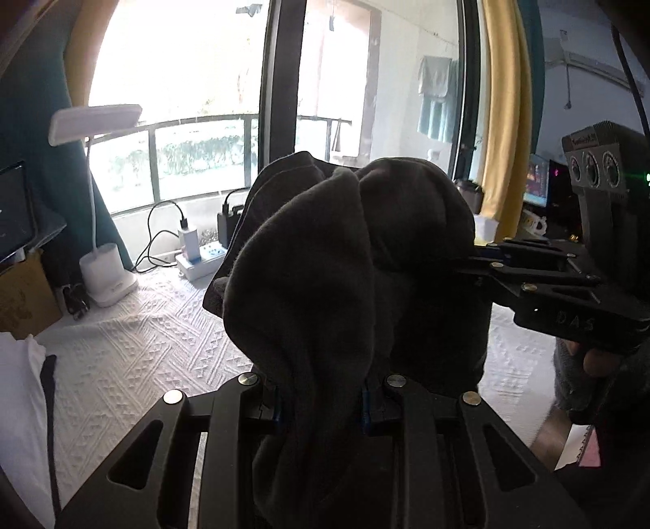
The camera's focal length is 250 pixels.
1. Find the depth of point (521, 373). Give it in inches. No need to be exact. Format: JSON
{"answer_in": 10}
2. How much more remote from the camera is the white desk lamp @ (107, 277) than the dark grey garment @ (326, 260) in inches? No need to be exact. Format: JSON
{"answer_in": 10}
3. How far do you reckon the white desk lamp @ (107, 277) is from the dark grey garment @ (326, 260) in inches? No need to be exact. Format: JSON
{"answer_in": 18}
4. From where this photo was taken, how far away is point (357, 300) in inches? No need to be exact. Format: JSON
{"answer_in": 3}
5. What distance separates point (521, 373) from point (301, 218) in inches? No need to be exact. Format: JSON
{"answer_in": 15}
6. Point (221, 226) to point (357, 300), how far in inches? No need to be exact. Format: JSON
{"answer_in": 17}
